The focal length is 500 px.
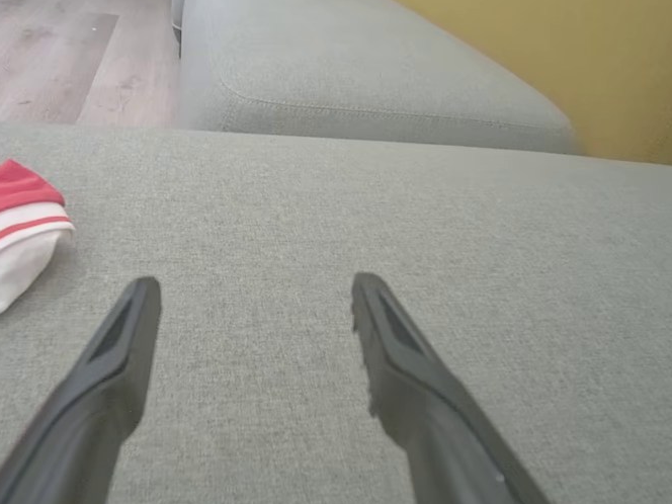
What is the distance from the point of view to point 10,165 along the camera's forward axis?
229 mm

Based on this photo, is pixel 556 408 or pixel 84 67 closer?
pixel 556 408

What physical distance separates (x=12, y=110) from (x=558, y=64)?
123.8 centimetres

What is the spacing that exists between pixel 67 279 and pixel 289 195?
15.8cm

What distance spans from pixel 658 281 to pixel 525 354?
14.0cm

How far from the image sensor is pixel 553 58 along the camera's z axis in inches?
35.93

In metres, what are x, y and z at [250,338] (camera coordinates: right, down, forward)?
(-0.040, 0.040, 0.226)

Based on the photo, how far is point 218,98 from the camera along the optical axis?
64.2cm

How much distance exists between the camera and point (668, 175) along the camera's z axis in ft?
1.803

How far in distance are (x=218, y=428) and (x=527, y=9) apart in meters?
1.030

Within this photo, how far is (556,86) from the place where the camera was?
0.897m

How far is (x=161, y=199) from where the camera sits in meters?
0.302

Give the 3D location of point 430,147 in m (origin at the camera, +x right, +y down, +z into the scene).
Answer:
(0.087, -0.099, 0.484)

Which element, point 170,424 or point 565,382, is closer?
point 170,424

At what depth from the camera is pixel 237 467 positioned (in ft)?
0.590

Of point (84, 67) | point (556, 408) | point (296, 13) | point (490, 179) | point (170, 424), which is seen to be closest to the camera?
point (170, 424)

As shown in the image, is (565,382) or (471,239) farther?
(471,239)

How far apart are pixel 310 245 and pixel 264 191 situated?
0.067 metres

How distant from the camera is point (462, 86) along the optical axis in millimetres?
758

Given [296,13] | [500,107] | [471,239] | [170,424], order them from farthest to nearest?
[296,13], [500,107], [471,239], [170,424]

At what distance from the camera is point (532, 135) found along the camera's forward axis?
2.479 feet

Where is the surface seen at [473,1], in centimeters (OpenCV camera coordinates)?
(30.1, -55.8, 114.6)

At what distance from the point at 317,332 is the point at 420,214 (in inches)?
5.66
